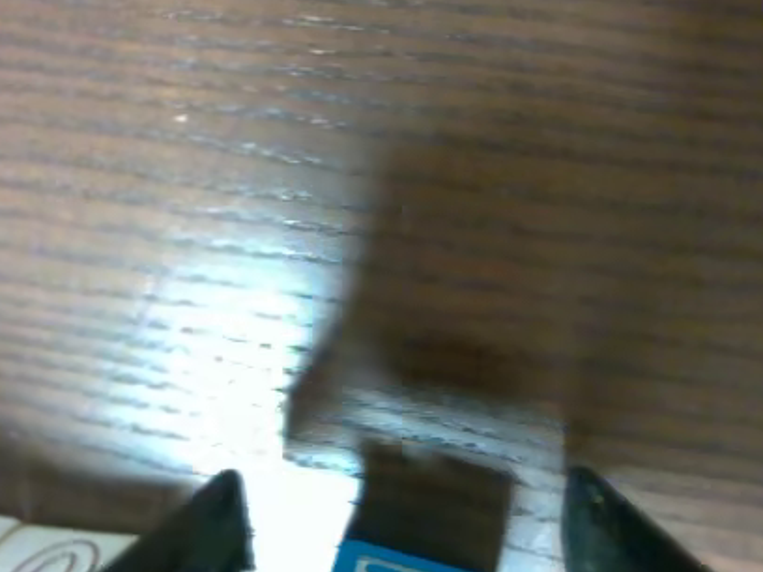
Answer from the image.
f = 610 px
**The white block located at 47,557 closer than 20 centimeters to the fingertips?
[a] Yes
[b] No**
a

